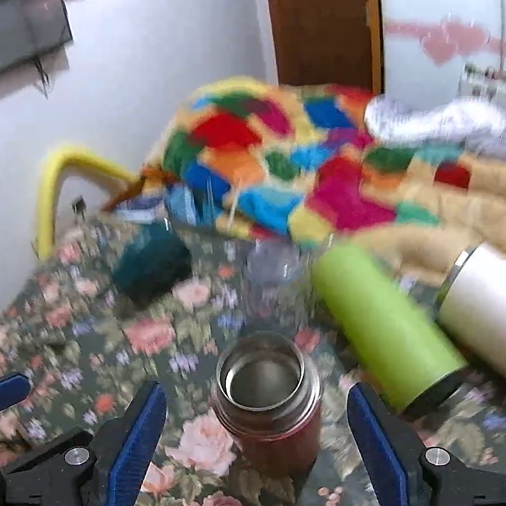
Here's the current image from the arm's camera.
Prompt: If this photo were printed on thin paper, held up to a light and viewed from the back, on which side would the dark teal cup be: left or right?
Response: right

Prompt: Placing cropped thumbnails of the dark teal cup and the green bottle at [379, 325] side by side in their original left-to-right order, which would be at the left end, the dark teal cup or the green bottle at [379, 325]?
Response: the dark teal cup

